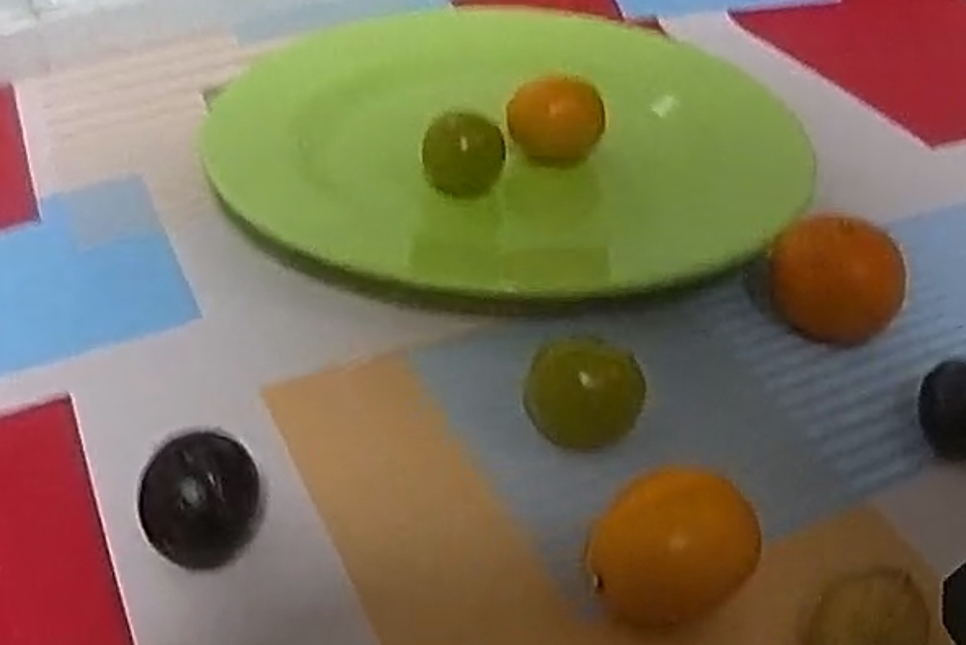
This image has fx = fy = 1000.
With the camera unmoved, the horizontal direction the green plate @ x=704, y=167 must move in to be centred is left.
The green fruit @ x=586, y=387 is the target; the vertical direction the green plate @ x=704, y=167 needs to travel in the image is down.
